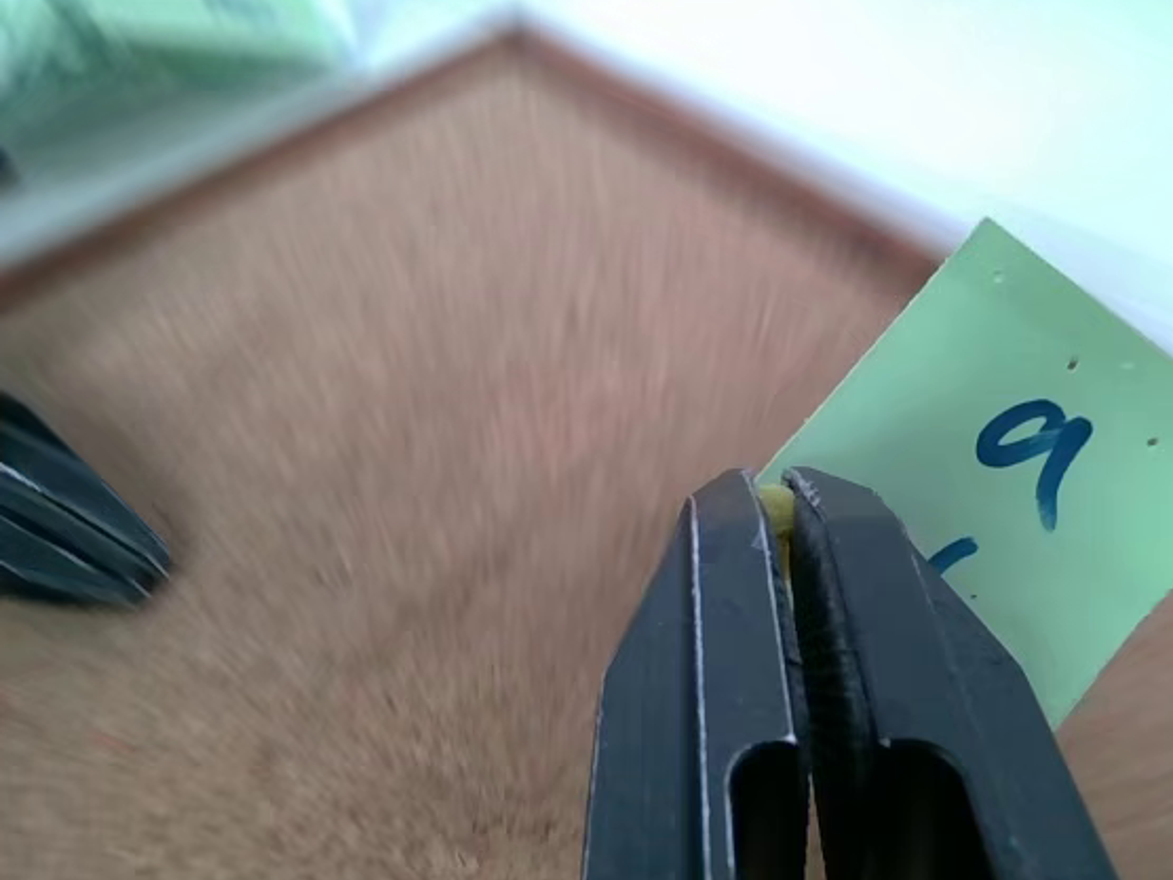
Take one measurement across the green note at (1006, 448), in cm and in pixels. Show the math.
Real span: about 4.6 cm
Opposite edges: (880, 340), (1170, 588)
Span in the image = sqrt((1170 - 880)^2 + (588 - 340)^2) = 382 px
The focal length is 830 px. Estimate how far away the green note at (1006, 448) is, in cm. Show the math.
Distance = focal length * real span / span in the image = 830 * 4.6 / 382 = 10.0 cm
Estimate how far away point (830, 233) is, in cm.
19.6
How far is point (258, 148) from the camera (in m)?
0.244
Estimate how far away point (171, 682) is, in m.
0.142
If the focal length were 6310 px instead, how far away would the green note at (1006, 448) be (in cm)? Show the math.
Distance = focal length * real span / span in the image = 6310 * 4.6 / 382 = 76.0 cm
